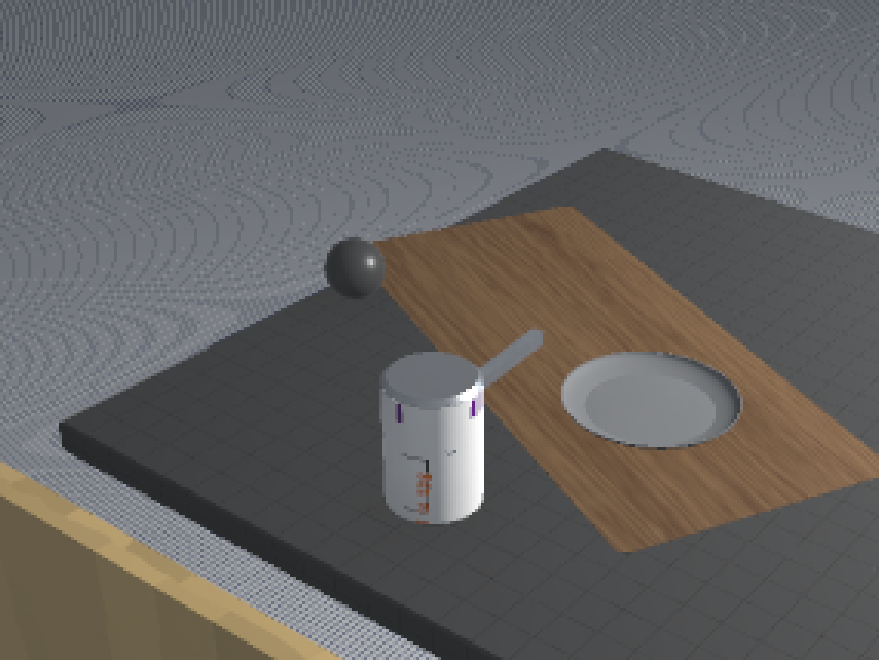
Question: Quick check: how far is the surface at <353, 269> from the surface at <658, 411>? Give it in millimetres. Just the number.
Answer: 322

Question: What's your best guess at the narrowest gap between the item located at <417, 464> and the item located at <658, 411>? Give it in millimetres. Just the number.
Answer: 106

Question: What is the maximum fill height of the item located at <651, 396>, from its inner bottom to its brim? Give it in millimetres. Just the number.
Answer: 11

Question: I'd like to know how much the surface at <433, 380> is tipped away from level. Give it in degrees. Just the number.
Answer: 0

